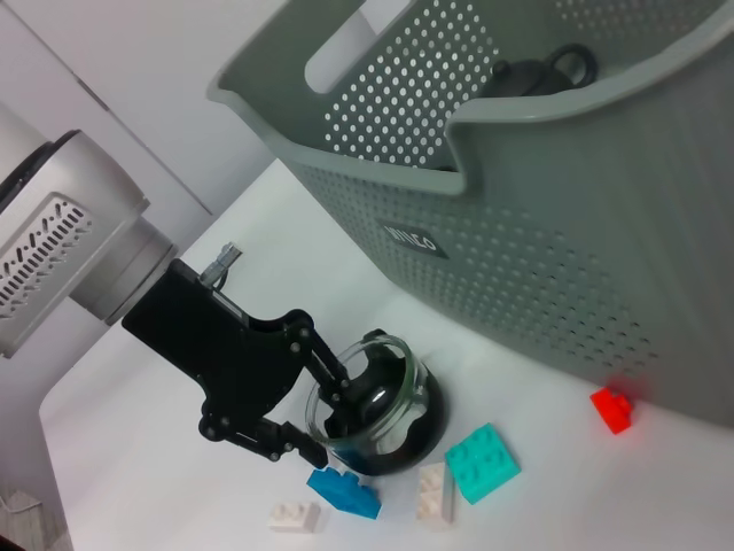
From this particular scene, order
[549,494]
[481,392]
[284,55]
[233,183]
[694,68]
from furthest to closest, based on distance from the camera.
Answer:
[233,183] → [284,55] → [481,392] → [549,494] → [694,68]

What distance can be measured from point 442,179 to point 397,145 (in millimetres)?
278

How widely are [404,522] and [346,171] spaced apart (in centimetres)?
19.4

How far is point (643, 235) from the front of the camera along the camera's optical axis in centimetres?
22.2

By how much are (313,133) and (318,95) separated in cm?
2.7

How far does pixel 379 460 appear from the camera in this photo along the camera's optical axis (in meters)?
0.385

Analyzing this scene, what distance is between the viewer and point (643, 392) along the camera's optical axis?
319 mm

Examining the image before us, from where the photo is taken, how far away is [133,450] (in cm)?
60.3

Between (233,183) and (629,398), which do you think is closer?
(629,398)

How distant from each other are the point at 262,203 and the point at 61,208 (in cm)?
48.9

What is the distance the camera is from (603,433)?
346 millimetres

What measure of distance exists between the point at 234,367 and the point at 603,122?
249 mm

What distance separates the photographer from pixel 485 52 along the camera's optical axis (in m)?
0.551

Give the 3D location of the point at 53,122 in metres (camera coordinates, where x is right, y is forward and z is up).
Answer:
(-0.352, 0.772, 0.172)

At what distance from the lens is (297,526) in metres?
0.420

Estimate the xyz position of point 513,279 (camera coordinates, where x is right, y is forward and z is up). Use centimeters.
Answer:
(6.2, 30.9, 0.0)

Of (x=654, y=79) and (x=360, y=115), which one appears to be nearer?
(x=654, y=79)

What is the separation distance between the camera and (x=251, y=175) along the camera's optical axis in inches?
35.54

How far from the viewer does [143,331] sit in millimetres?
357

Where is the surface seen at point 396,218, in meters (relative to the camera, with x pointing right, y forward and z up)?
(0.012, 0.353, 0.031)

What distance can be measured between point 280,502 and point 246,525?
2.8 cm

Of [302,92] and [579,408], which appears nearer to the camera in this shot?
[579,408]

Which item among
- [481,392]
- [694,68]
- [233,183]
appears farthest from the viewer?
[233,183]
